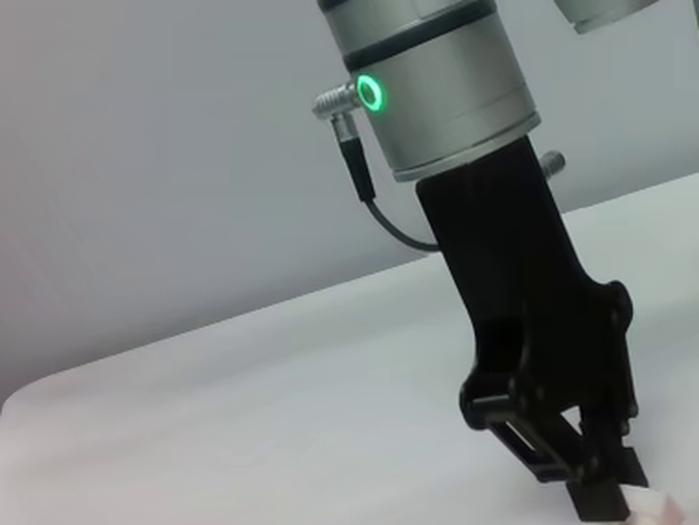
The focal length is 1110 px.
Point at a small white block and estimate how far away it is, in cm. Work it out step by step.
Location: (657, 516)
Opposite edges: (631, 511), (682, 519)
Apparent size = sqrt((682 - 631)^2 + (519 - 511)^2) = 52 px
Real size: about 2.0 cm
Depth = focal length * real size / apparent size = 1110 * 2.0 / 52 = 42.7 cm
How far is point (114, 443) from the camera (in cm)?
60.5
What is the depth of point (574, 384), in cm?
40.8
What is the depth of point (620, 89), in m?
0.831
